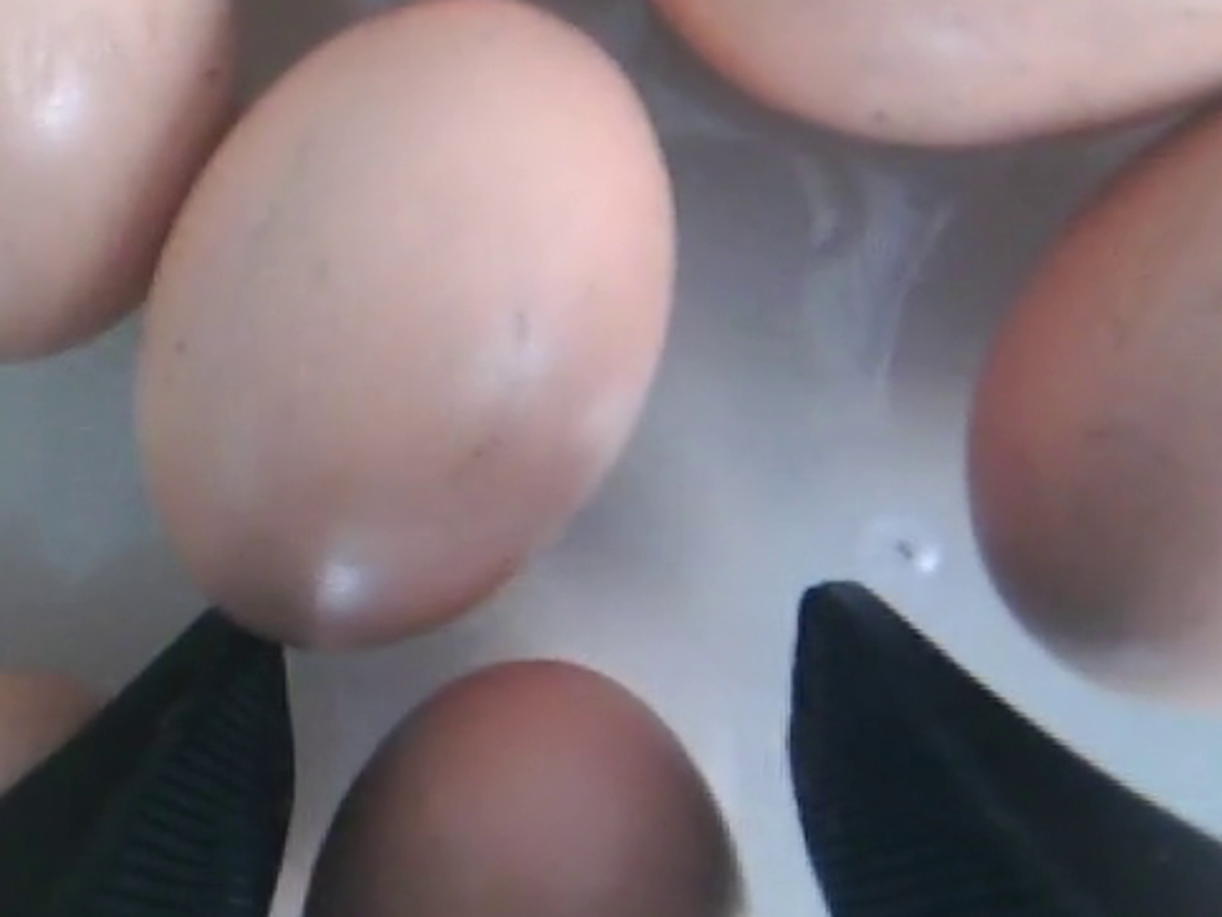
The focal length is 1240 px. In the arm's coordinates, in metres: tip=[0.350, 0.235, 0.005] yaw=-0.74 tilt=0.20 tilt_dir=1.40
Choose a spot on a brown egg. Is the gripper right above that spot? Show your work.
Brown egg: at (513, 845)
Spot straight below the gripper: (536, 685)
Error right in the picture ~ 0.001 m
Error up in the picture ~ -0.001 m
Picture right, in the arm's axes = (cos(yaw), sin(yaw)) = (cos(-0.74), sin(-0.74)) = (0.738, -0.674)
Picture up, in the arm's axes = (-sin(yaw), cos(yaw)) = (0.674, 0.738)
Move = error right * picture right + error up * picture up = 0.001 * (0.738, -0.674) + (-0.001) * (0.674, 0.738) = (0.000, -0.001) m
Target = tip + move = (0.350, 0.235) + (0.000, -0.001) = (0.350, 0.234) m
Length of the move = sqrt(0.000**2 + (-0.001)**2) = 0.001 m
Lined up (within 0.02 m)? 0.001 < 0.02, so yes
